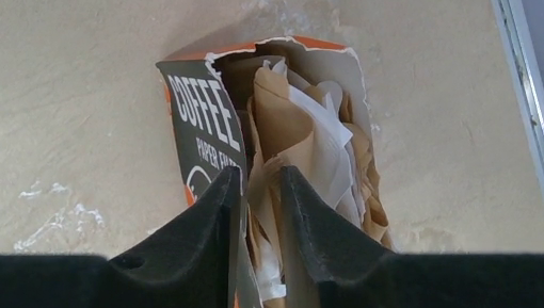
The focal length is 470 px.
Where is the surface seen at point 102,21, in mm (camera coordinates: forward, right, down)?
(266, -100, -78)

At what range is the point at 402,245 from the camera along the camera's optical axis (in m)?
0.346

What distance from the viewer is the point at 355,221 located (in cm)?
16.3

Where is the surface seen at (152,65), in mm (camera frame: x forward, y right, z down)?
(278, -73, -54)

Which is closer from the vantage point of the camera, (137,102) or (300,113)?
(300,113)

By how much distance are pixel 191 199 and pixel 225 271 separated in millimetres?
179

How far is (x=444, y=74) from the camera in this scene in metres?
0.324

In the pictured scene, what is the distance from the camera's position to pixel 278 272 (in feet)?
0.564

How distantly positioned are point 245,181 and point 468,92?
0.232 metres

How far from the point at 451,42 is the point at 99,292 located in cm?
32.7

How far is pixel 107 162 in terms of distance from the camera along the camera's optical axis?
0.284 m

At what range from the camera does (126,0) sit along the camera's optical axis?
0.873 ft

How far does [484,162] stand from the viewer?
1.139 ft

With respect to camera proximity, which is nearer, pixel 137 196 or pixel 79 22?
pixel 79 22

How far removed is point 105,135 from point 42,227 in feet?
0.226

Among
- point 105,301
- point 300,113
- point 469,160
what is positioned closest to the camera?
point 105,301

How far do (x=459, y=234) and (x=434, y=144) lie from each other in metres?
0.076

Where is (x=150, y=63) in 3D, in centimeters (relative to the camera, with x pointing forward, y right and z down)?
(27.7, -7.4, -5.5)

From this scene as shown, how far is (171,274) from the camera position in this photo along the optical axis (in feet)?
0.219

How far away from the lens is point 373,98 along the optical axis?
0.315 metres

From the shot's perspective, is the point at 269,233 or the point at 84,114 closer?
the point at 269,233

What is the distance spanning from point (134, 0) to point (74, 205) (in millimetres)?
130

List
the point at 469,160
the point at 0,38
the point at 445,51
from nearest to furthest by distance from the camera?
the point at 0,38, the point at 445,51, the point at 469,160
